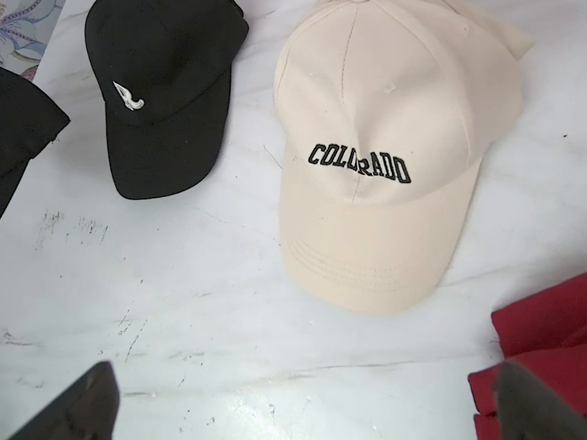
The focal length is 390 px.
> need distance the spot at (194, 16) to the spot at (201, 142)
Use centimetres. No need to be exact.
12 cm.
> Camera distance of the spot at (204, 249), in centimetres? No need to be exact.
42 cm.
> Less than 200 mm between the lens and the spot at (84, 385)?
Yep.
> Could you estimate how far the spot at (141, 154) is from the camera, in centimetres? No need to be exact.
44 cm.
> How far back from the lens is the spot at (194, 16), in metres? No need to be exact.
0.35 m.
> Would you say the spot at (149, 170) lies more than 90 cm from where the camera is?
Nope.
